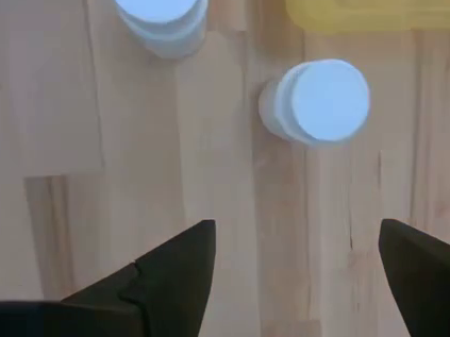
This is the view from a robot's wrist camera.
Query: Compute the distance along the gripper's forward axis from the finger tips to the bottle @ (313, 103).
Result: 0.051 m
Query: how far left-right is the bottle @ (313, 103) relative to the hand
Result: right 0.009 m
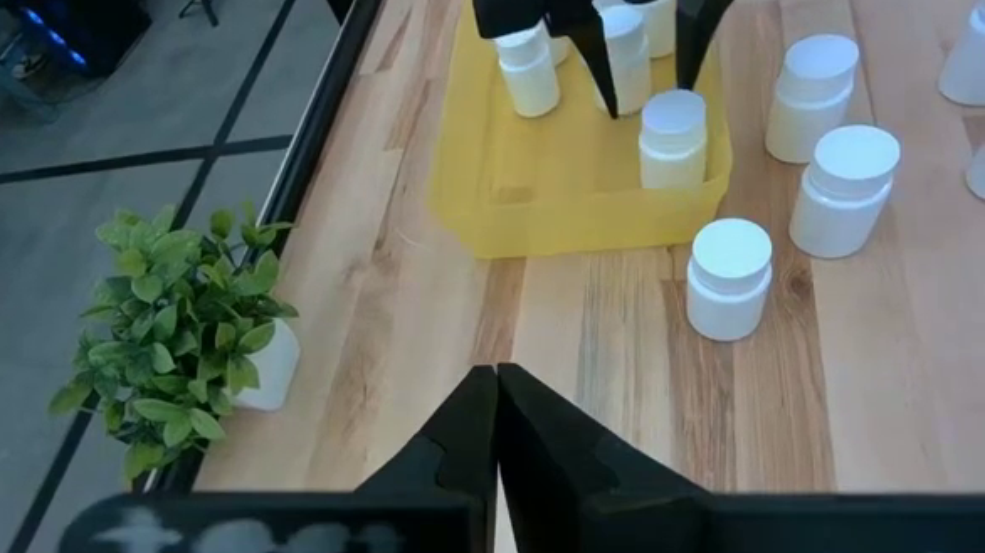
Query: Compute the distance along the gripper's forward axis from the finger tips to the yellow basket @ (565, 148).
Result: 0.347 m
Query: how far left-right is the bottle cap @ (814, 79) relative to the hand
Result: right 0.192 m
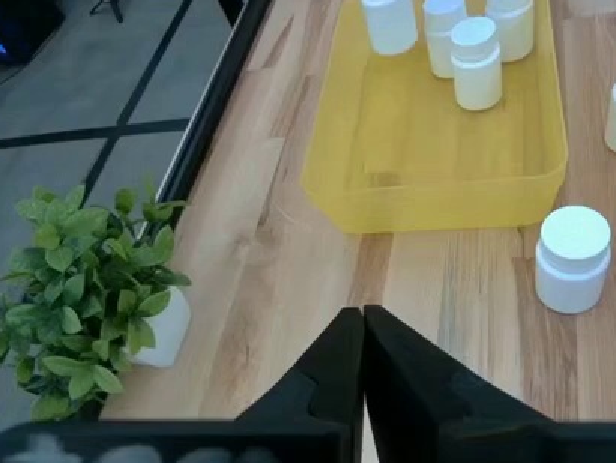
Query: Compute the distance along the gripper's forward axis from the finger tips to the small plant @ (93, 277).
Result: 0.198 m
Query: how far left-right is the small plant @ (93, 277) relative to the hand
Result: left 0.163 m
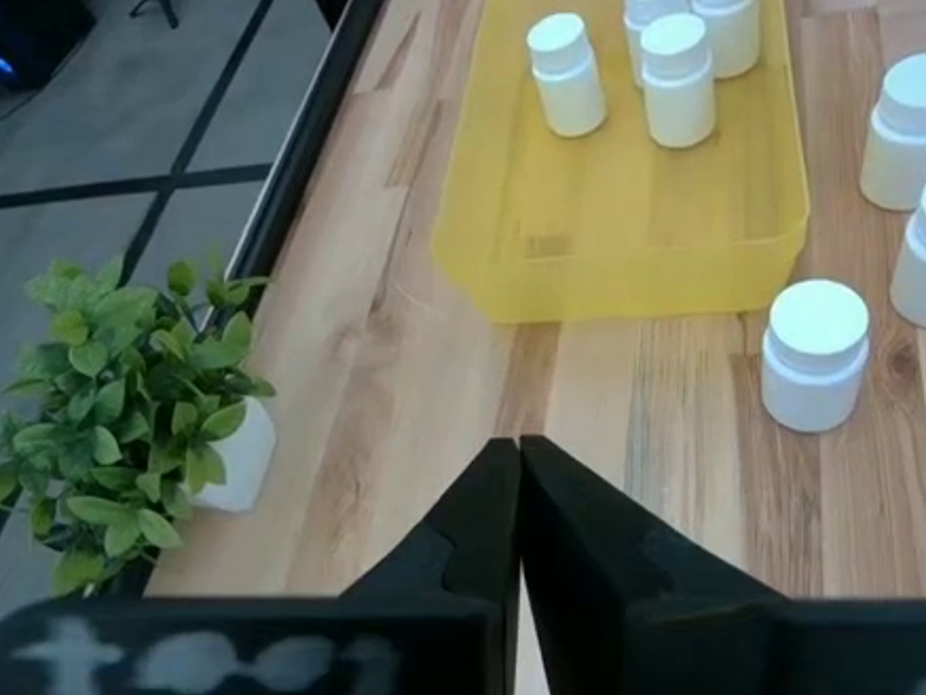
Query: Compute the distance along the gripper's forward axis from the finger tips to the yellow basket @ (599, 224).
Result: 0.328 m
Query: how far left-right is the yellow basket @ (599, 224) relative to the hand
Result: right 0.073 m
